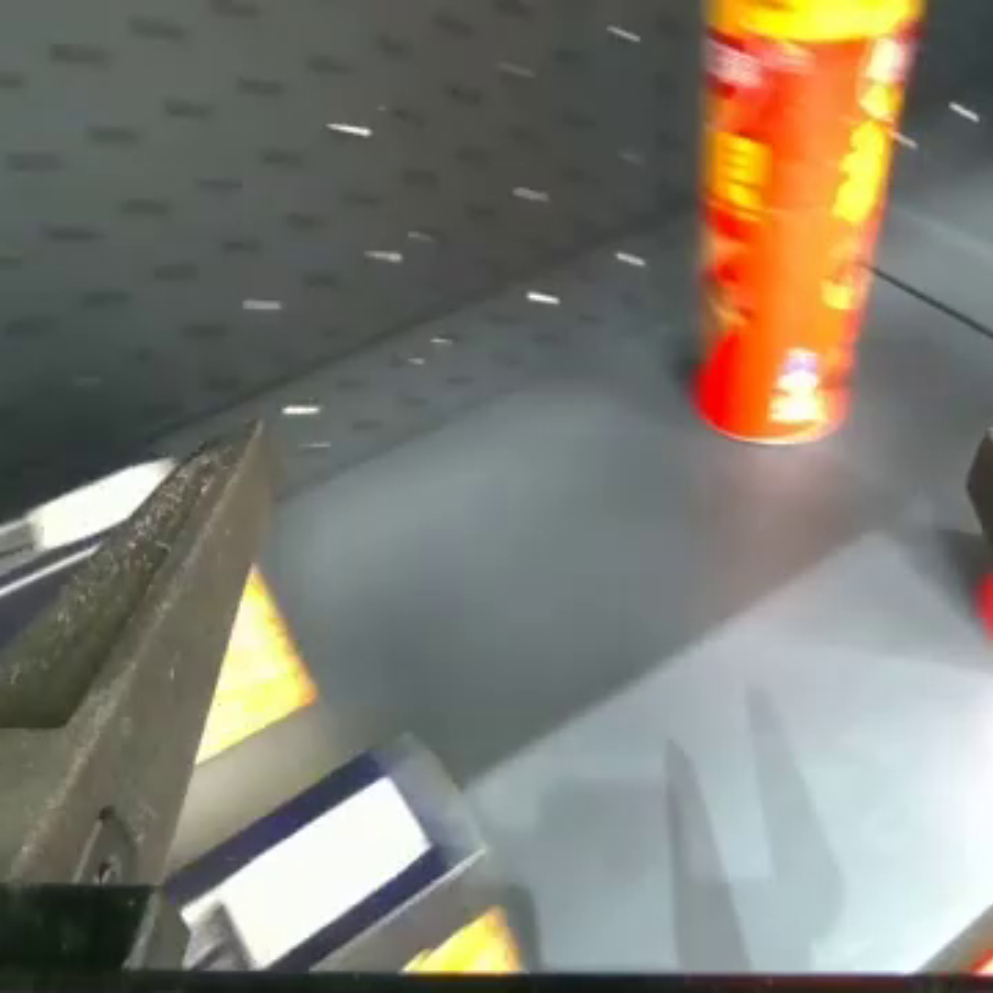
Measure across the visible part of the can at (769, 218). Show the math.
True size ≈ 6.3 cm
Endpoints: (704, 216), (878, 222)
Size in pixels = √((878 - 704)² + (222 - 216)²) = 174 px
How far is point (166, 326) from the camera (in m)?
0.328
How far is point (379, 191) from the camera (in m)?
0.344
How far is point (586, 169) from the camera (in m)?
0.391
